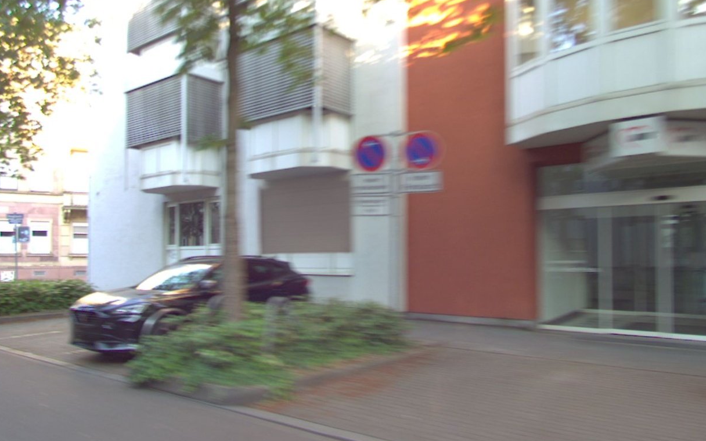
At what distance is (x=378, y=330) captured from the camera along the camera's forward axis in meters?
8.54

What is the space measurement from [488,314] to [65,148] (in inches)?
1158

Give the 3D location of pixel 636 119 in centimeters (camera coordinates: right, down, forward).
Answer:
(406, -141, 876)

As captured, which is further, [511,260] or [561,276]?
[561,276]

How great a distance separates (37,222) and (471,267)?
29.6 m

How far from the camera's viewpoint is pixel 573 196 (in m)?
11.0

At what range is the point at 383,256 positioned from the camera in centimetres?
1264

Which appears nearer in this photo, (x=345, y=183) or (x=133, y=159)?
(x=345, y=183)

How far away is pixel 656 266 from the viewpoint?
20.0 meters

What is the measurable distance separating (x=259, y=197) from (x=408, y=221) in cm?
444

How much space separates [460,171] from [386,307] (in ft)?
10.3

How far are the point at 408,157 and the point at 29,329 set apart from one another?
361 inches

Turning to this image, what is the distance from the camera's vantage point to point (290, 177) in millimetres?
14185

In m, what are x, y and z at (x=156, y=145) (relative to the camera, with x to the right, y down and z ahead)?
(-5.55, -2.07, 16.03)

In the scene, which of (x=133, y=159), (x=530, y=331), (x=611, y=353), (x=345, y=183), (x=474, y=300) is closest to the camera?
(x=611, y=353)

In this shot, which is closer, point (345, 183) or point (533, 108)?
point (533, 108)

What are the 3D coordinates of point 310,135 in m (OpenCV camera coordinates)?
(-0.93, -1.81, 12.73)

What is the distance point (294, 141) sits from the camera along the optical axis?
12.8m

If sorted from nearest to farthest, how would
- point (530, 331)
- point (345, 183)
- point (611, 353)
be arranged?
point (611, 353) < point (530, 331) < point (345, 183)

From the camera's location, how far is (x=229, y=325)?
6935 millimetres

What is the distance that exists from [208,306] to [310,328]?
1.45 m

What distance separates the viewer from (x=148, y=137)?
16068mm

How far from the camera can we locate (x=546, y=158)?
1092cm
